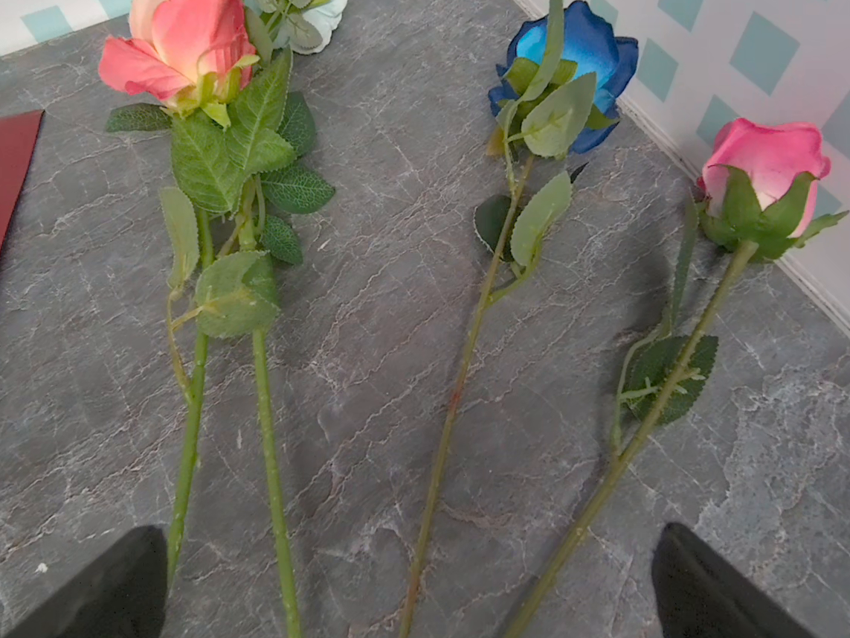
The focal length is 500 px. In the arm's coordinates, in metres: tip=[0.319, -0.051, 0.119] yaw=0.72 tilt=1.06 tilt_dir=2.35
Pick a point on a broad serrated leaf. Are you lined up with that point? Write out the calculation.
Broad serrated leaf: at (236, 292)
Where the gripper would land if it went straight down: (434, 598)
Offset right in the image ≈ -0.082 m
Offset up in the image ≈ 0.107 m
Image right, in the arm's axes = (cos(yaw), sin(yaw)) = (cos(0.72), sin(0.72)) = (0.752, 0.659)
Image up, in the arm's axes = (-sin(yaw), cos(yaw)) = (-0.659, 0.752)
Move = offset right × image right + offset up × image up = -0.082 × (0.752, 0.659) + 0.107 × (-0.659, 0.752) = (-0.132, 0.026) m
Target = tip + move = (0.319, -0.051) + (-0.132, 0.026) = (0.187, -0.025) m
Length of the move = √((-0.132)² + 0.026²) = 0.135 m
Lined up (within 0.02 m)? 0.135 ≥ 0.02, so no
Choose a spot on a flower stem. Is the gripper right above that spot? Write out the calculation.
Flower stem: at (746, 249)
Where the gripper would land if it went straight down: (434, 598)
Offset right in the image ≈ 0.148 m
Offset up in the image ≈ 0.125 m
Image right, in the arm's axes = (cos(yaw), sin(yaw)) = (cos(0.72), sin(0.72)) = (0.752, 0.659)
Image up, in the arm's axes = (-sin(yaw), cos(yaw)) = (-0.659, 0.752)
Move = offset right × image right + offset up × image up = 0.148 × (0.752, 0.659) + 0.125 × (-0.659, 0.752) = (0.029, 0.192) m
Target = tip + move = (0.319, -0.051) + (0.029, 0.192) = (0.348, 0.141) m
Length of the move = √(0.029² + 0.192²) = 0.194 m
Lined up (within 0.02 m)? 0.194 ≥ 0.02, so no
